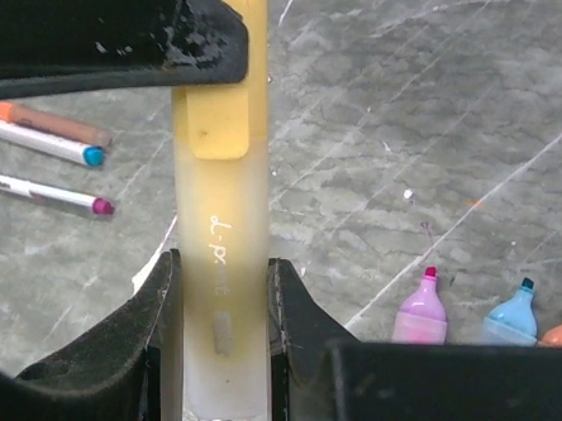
From the viewpoint of this photo, pixel (141, 146) is 34.3 centimeters away.
Checking pixel (456, 350) against pixel (190, 335), the farther from the camera turns out to be pixel (190, 335).
distance from pixel (34, 39) to pixel (4, 263) is roughly 29.0 centimeters
The range from the camera to pixel (34, 39) is 10.4 centimeters.
Of pixel (220, 33) and pixel (33, 233), the lower depth value goes to pixel (220, 33).
From the lens, pixel (4, 263) is about 35.2 centimeters away.
